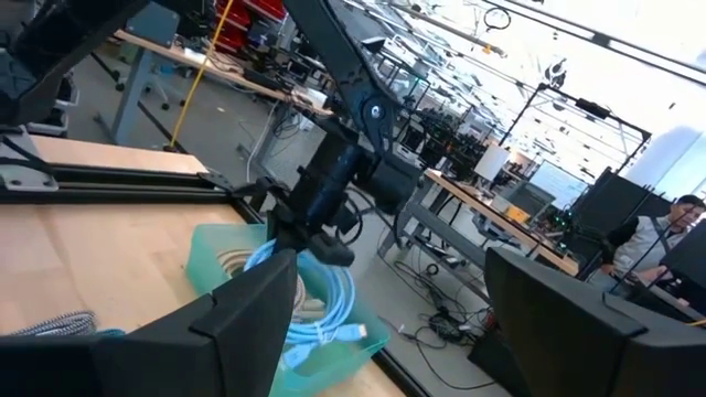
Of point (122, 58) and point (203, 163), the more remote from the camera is point (122, 58).
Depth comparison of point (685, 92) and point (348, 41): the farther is point (685, 92).
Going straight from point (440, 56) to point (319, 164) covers 5.1 m.
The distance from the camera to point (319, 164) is 0.4 m.
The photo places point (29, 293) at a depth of 0.3 m.
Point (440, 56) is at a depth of 4.9 m.
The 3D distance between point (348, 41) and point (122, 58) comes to 4.3 m.
